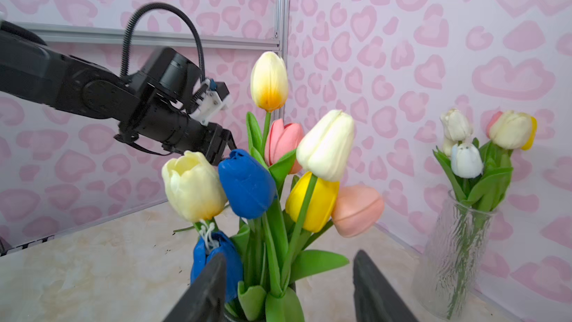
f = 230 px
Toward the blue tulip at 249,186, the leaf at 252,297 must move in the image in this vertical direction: up.
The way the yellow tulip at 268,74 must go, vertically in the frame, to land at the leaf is down.
